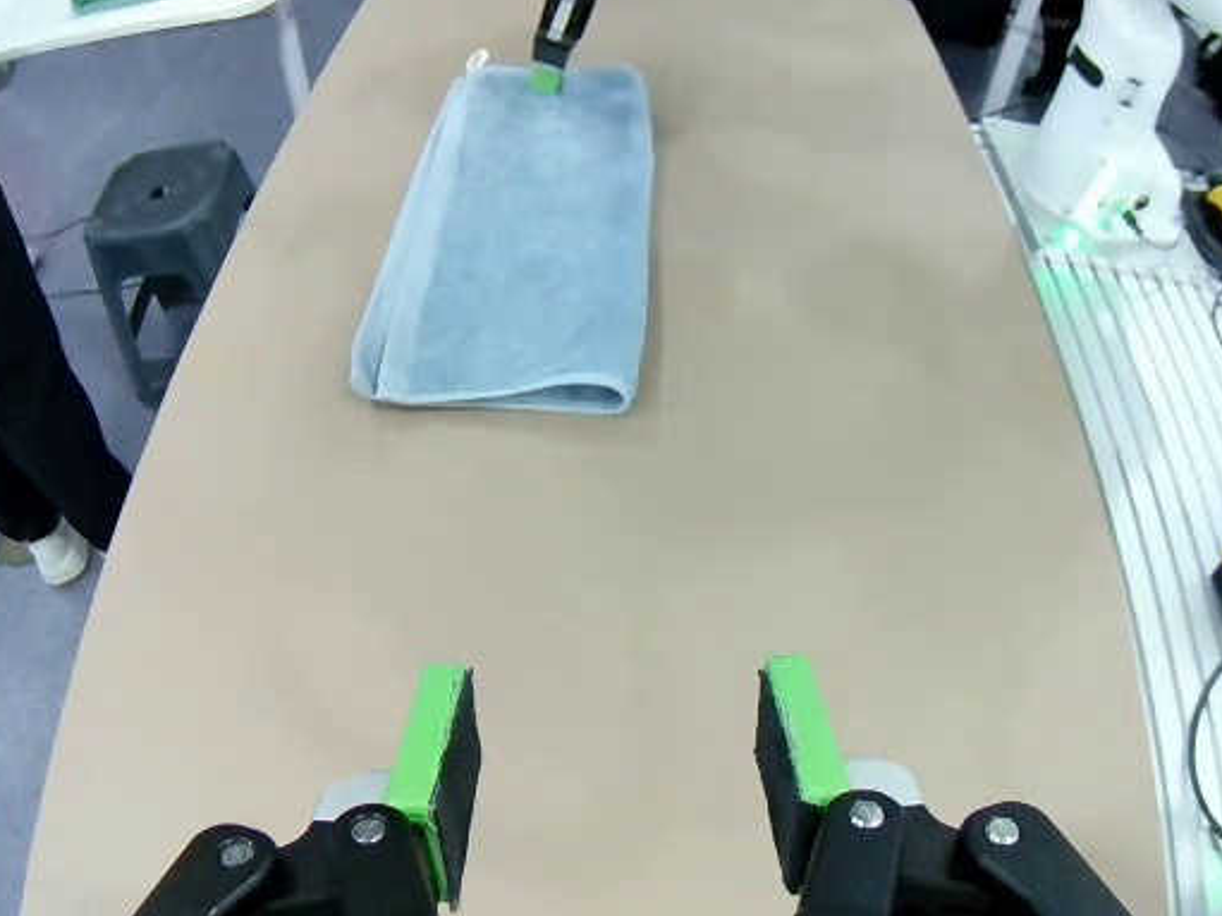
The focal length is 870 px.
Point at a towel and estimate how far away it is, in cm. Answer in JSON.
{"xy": [510, 285], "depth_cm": 56.3}
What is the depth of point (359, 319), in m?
0.55
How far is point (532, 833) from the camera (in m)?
0.38
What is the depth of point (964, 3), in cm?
215.8
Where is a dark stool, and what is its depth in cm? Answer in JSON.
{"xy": [170, 209], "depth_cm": 131.4}
